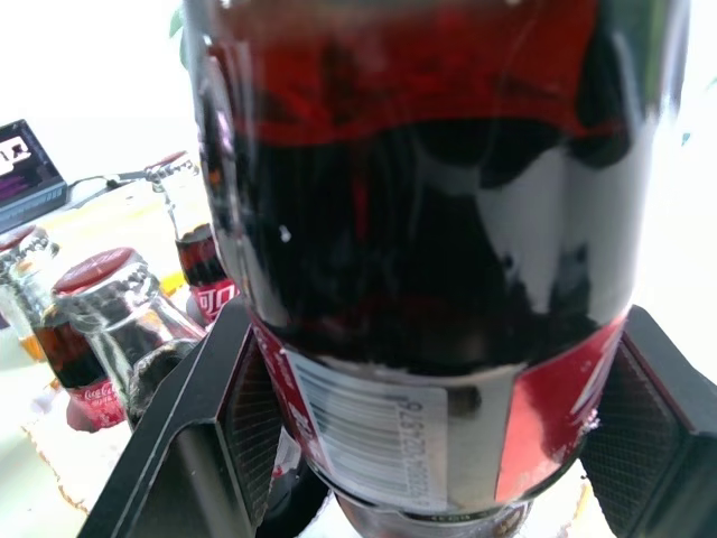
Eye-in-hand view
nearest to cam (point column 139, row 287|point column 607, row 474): point column 607, row 474
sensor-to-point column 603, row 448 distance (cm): 7
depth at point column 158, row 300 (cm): 15
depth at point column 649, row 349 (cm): 6
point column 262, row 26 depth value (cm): 4
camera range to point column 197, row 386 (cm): 6
